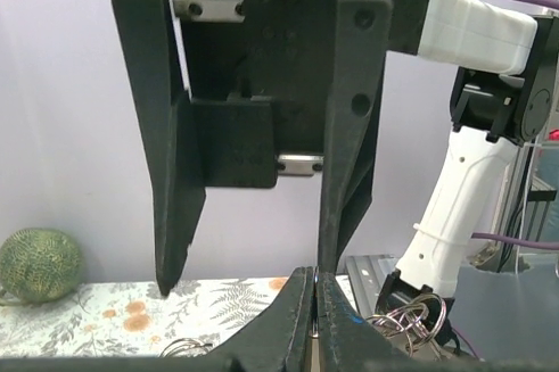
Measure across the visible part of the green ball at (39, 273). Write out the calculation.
Real size ≈ 11.4 cm
Edge pixels: (39, 229), (39, 303)
Size in the image = 303 − 229 = 74 px
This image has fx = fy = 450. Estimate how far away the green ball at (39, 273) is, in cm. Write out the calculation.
Distance = focal length × real size / size in the image = 450 × 11.4 / 74 = 69.3 cm
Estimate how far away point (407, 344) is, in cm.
52.4
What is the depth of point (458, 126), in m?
0.493
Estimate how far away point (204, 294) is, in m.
0.754
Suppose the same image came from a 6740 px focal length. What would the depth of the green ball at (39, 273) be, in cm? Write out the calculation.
Distance = focal length × real size / size in the image = 6740 × 11.4 / 74 = 1038.3 cm
